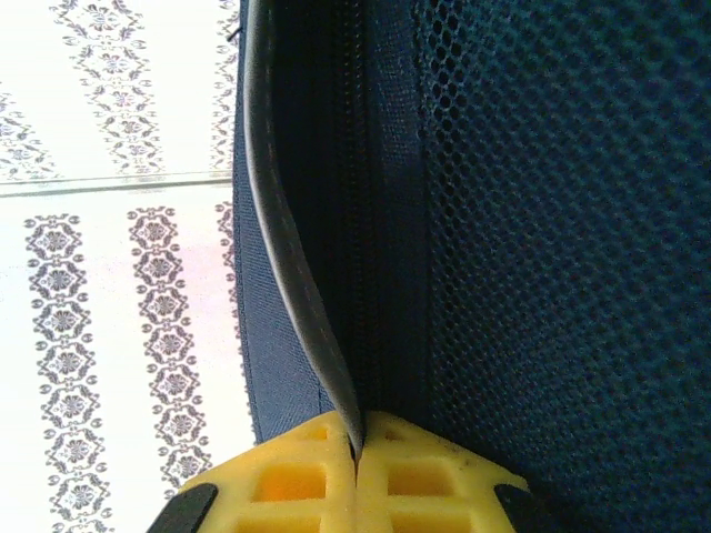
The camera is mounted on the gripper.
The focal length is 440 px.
### Camera-to-point at (489, 450) range?
7.6 cm.

### Camera-to-patterned wall located at (100, 278) range?
64.1 cm.

### Camera-to-point at (210, 438) range?
64.6 cm.

### Camera-to-point at (76, 485) range?
57.8 cm.

### Camera-to-point at (2, 222) range?
61.2 cm.

